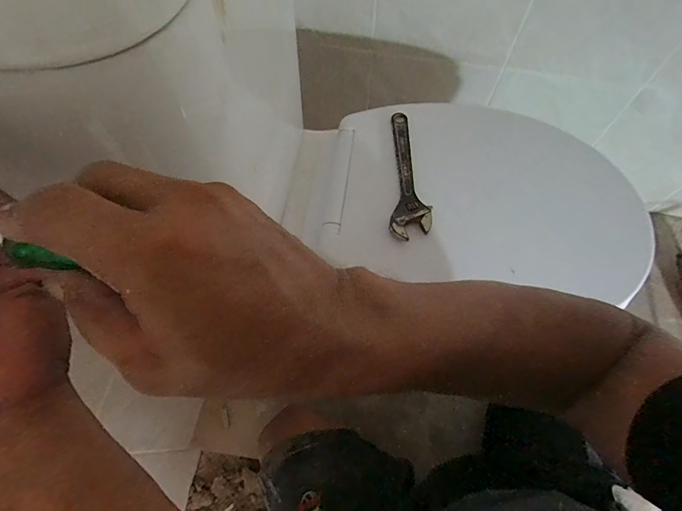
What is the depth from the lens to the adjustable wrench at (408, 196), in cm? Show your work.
Edge pixels: (405, 114), (405, 241)
Physical size across the view ≈ 16.1 cm
Size in pixels = 241 - 114 = 127 px
Focal length ≈ 370 px
Distance from the camera = focal length * physical size / size in pixels = 370 * 16.1 / 127 = 46.9 cm
